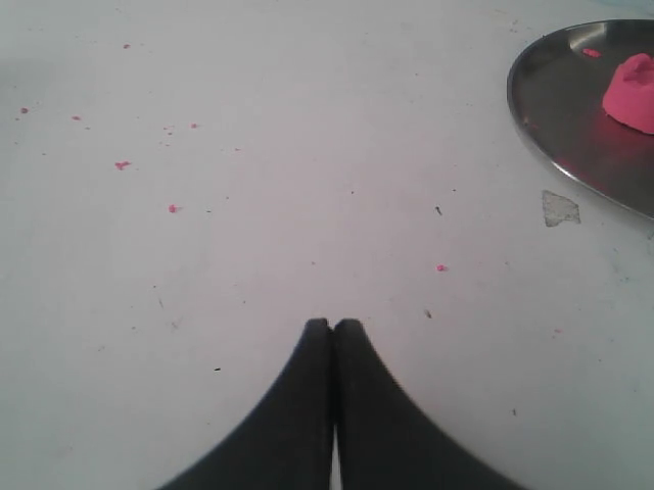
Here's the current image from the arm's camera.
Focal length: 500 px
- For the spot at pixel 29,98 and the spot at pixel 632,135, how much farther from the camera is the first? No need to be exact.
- 6 cm
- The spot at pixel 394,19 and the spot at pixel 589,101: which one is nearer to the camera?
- the spot at pixel 589,101
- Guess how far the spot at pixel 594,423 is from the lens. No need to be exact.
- 21 cm
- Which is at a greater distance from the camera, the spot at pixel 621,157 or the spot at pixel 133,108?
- the spot at pixel 133,108
